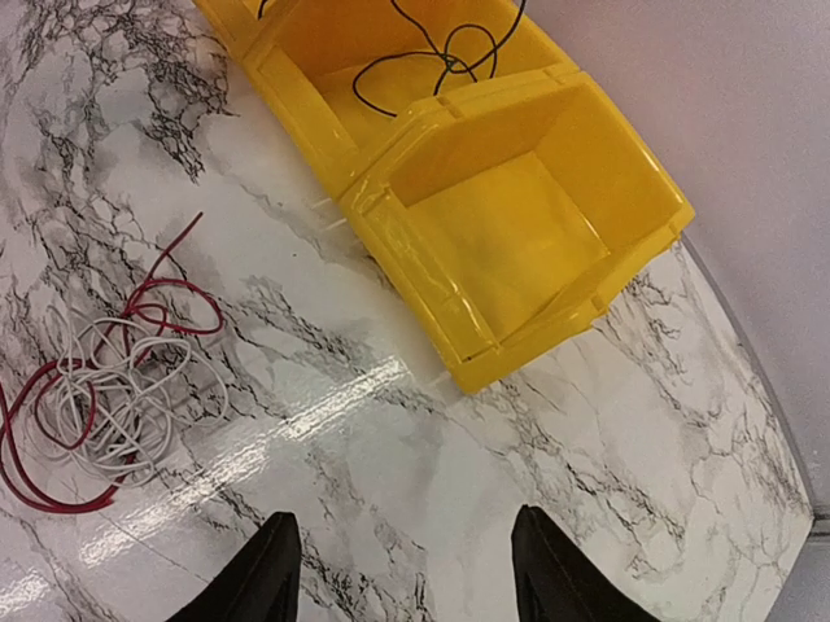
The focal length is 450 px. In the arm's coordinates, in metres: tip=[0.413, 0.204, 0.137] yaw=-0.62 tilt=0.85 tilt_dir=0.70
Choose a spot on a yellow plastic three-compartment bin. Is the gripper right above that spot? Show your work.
Yellow plastic three-compartment bin: pixel (509, 201)
Spot straight below the gripper: (338, 497)
Error right in the image ≈ 0.107 m
Error up in the image ≈ 0.184 m
Image right, in the arm's axes = (cos(yaw), sin(yaw)) = (cos(-0.62), sin(-0.62)) = (0.814, -0.581)
Image up, in the arm's axes = (-sin(yaw), cos(yaw)) = (0.581, 0.814)
Move = error right × image right + error up × image up = 0.107 × (0.814, -0.581) + 0.184 × (0.581, 0.814) = (0.194, 0.088) m
New position = tip + move = (0.413, 0.204) + (0.194, 0.088) = (0.607, 0.292) m
Distance to move = √(0.194² + 0.088²) = 0.213 m
Lined up (within 0.02 m)? 0.213 ≥ 0.02, so no
